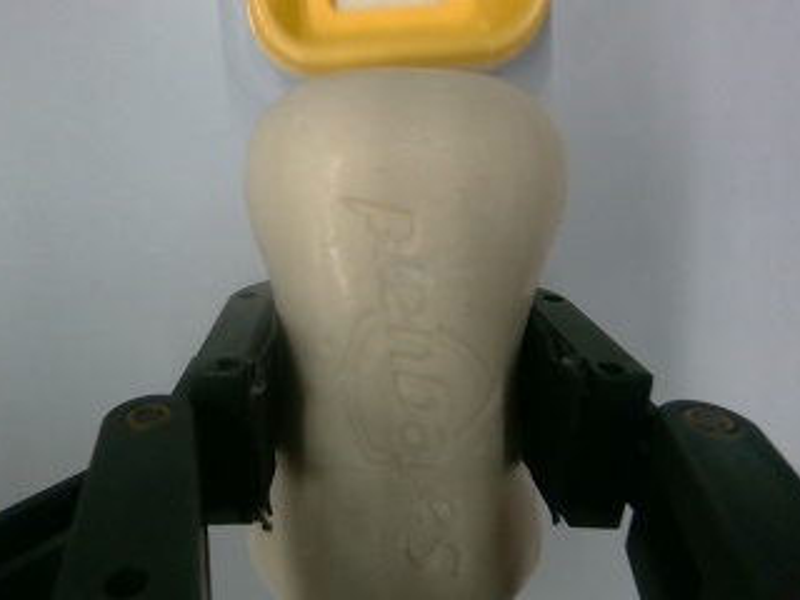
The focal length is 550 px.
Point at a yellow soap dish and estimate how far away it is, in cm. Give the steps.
Position in the image: (323, 36)
Endpoints: (256, 37), (533, 37)
Span in the image = 533 - 256 = 277 px
Real span ~ 8.5 cm
Depth = focal length * real span / span in the image = 550 * 8.5 / 277 = 16.9 cm
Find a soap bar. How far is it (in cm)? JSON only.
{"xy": [403, 178], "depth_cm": 6.4}
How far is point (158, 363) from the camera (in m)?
0.218
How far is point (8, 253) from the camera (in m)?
0.211
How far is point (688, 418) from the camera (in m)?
0.065
